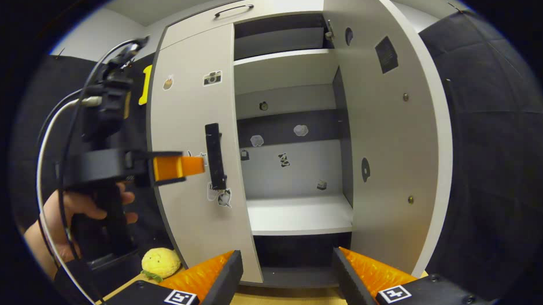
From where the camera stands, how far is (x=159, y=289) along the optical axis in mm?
60

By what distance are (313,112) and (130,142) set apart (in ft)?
3.10

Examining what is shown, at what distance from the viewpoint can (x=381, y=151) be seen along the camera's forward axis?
191 mm

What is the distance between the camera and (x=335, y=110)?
1.921 feet

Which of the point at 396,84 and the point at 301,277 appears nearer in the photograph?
the point at 396,84

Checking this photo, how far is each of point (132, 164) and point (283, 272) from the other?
52.8 cm

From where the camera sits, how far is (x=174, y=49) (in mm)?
420

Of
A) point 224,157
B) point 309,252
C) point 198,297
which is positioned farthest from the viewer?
point 309,252

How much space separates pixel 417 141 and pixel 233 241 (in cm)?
42.9

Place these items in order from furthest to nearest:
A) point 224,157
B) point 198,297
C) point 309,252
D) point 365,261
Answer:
point 309,252, point 224,157, point 365,261, point 198,297

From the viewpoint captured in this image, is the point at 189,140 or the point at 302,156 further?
the point at 302,156

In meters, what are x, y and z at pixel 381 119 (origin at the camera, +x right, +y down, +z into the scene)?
(0.123, -0.045, 0.181)

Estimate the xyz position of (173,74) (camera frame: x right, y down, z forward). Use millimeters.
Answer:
(-265, -244, 411)

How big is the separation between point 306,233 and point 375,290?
0.33 metres

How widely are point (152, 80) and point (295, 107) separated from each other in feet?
1.53

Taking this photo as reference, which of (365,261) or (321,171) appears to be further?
(321,171)

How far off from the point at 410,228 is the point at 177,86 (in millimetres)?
540

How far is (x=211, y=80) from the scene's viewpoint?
0.38 m

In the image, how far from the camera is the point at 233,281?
0.11m

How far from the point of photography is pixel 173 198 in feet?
1.28

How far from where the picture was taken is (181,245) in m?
0.38

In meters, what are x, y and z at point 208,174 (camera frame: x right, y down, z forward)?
(-0.143, 0.055, 0.400)

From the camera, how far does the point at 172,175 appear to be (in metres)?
0.15
